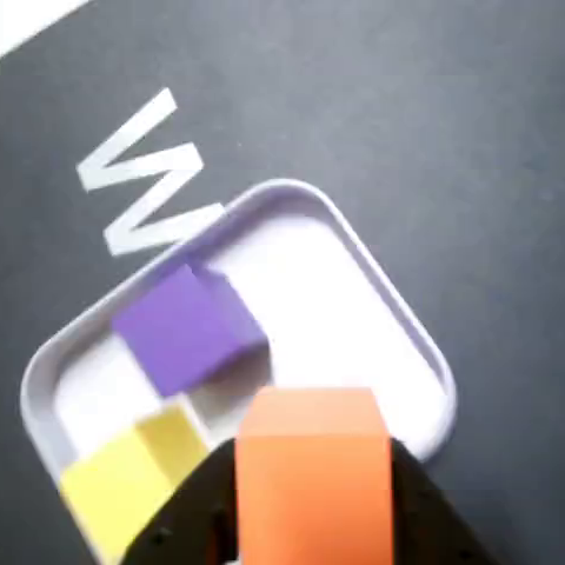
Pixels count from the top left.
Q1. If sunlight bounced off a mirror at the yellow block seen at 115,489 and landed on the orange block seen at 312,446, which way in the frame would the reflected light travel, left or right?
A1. right

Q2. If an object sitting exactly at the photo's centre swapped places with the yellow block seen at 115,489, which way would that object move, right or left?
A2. left

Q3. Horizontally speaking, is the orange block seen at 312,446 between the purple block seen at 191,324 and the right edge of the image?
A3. yes

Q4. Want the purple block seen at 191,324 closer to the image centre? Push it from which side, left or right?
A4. left

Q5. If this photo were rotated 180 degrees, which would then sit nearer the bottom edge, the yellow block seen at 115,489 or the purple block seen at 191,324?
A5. the purple block

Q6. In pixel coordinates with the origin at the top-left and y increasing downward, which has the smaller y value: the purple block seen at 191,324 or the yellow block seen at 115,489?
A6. the purple block

